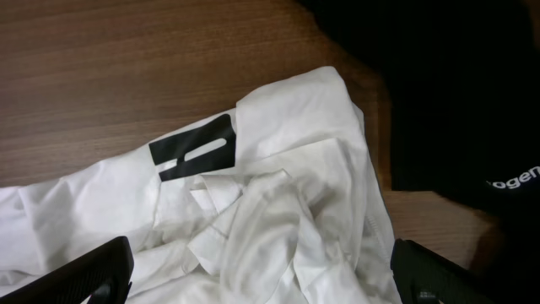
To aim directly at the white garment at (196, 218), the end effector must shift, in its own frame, down.
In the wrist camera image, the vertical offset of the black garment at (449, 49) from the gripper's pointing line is 2.2in up.
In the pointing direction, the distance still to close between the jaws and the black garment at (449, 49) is 5.6in.
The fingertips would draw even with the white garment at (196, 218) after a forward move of 4.8in.
